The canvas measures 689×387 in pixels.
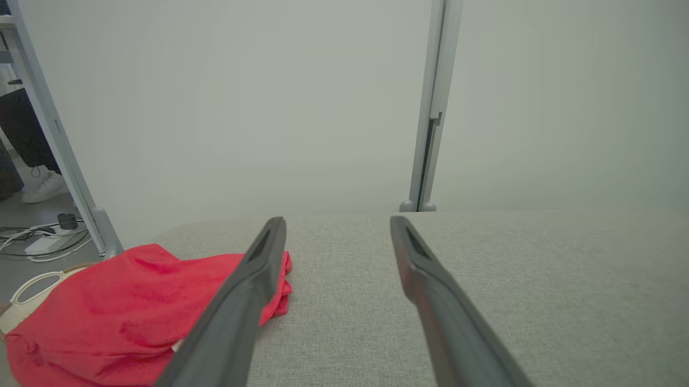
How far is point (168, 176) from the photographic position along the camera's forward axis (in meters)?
0.756

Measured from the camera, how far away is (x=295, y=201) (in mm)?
808

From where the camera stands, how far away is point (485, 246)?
1.233ft

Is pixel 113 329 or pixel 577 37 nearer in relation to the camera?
pixel 113 329

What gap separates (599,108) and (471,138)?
1.166ft

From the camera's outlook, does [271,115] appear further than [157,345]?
Yes

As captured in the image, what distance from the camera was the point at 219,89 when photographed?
65.6 centimetres

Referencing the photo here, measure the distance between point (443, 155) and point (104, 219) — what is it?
1.054m

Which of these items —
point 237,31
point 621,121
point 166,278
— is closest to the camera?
point 166,278

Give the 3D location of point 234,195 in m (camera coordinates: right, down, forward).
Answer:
(-0.334, -0.032, 0.792)

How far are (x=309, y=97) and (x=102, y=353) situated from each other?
0.629m

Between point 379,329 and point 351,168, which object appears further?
point 351,168

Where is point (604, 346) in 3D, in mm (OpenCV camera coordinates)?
(241, 131, 232)

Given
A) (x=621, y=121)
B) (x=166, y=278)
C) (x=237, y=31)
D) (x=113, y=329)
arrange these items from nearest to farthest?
(x=113, y=329) < (x=166, y=278) < (x=237, y=31) < (x=621, y=121)

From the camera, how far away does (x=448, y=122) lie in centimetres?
70.2

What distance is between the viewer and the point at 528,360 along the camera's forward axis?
225mm

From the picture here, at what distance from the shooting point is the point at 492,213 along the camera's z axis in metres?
0.493

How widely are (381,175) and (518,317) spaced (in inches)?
22.01

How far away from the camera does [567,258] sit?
0.347m

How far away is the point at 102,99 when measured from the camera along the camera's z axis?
650mm

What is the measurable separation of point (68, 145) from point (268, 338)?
884 mm

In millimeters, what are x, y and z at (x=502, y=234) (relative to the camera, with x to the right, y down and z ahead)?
(246, 45, 409)

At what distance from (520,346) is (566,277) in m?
0.141
